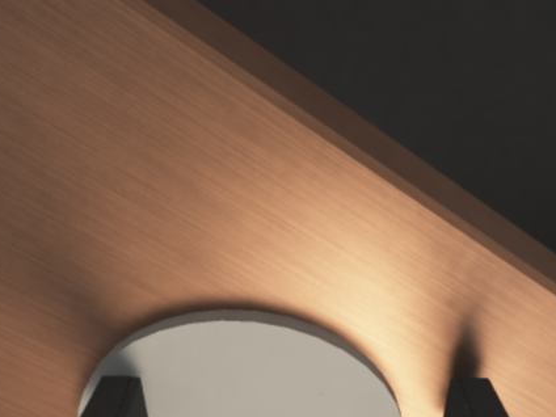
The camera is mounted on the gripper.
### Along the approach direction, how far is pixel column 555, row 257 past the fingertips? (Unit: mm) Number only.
26

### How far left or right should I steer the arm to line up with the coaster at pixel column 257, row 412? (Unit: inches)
left 0.4

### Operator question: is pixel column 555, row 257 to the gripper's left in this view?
No.

